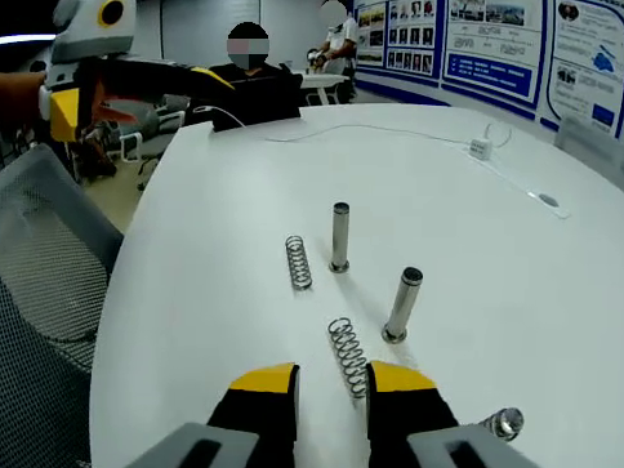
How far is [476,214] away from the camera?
0.28 m

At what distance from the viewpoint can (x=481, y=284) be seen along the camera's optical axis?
7.75 inches

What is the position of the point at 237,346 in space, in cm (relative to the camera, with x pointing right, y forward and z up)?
(-5.0, 16.6, -7.4)

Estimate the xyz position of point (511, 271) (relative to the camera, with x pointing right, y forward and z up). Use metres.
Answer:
(0.186, 0.204, -0.035)

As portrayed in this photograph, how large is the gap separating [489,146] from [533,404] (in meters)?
0.46

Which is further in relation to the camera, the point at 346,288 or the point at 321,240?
the point at 321,240

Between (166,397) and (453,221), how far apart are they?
0.31 m

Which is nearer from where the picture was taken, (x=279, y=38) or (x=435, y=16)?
(x=435, y=16)

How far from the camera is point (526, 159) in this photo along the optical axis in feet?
1.55

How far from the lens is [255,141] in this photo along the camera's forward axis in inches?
20.39

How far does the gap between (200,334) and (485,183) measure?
416 millimetres

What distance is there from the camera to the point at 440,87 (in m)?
2.40

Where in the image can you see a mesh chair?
[7, 344]

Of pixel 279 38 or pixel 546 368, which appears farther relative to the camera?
pixel 279 38

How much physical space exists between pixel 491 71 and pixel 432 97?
91.5 centimetres

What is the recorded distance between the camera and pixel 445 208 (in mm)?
294

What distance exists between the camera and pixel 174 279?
217mm

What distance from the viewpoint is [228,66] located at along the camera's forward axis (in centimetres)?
105.5
